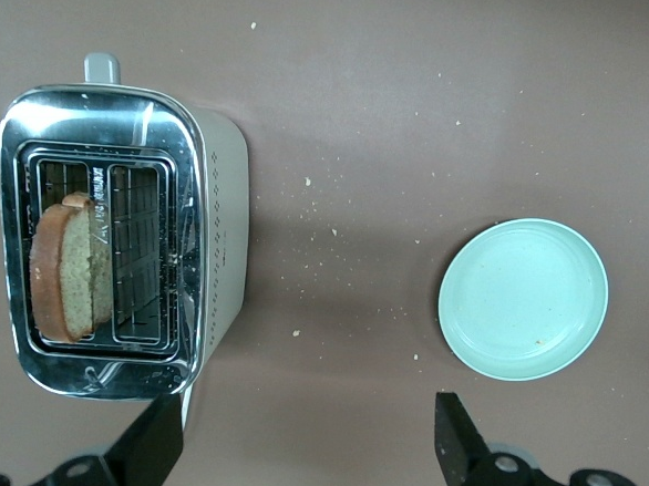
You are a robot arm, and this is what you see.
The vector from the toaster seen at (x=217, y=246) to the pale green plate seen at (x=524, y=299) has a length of 36.9 cm.
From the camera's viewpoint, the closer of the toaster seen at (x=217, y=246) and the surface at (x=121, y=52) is the toaster seen at (x=217, y=246).
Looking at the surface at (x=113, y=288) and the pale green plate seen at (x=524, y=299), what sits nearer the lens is the surface at (x=113, y=288).
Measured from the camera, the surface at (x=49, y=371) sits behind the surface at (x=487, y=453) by 23.4 cm.
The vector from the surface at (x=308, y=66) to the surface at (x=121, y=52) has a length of 20.6 cm.
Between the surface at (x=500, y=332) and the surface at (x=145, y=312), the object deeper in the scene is the surface at (x=500, y=332).
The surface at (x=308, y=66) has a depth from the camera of 47.0 cm.
